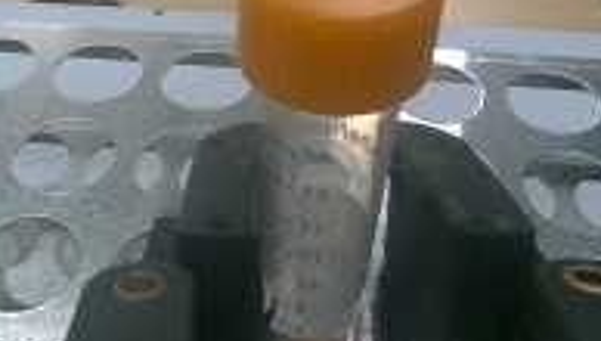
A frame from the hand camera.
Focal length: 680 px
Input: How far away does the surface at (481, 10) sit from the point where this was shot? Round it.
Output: Looks like 31 centimetres.
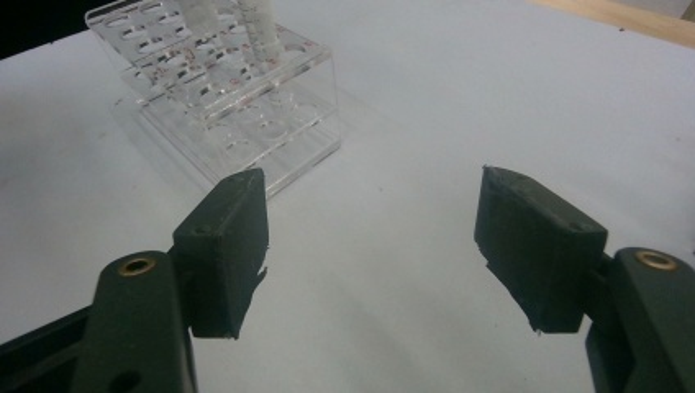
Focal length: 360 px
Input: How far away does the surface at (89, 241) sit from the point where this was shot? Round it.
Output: Looks like 21 centimetres.
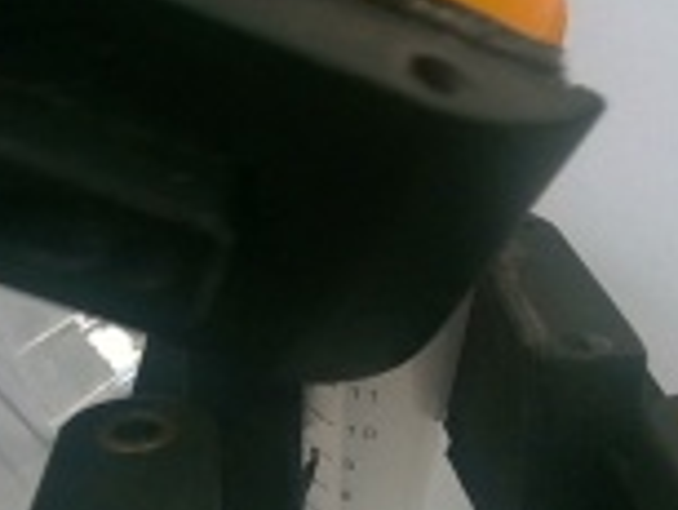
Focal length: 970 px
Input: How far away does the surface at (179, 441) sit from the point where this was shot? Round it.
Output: Looks like 7 centimetres.
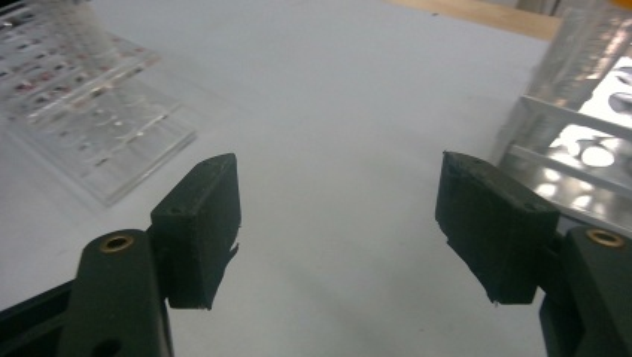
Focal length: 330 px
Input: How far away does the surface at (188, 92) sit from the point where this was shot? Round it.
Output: Looks like 29 centimetres.
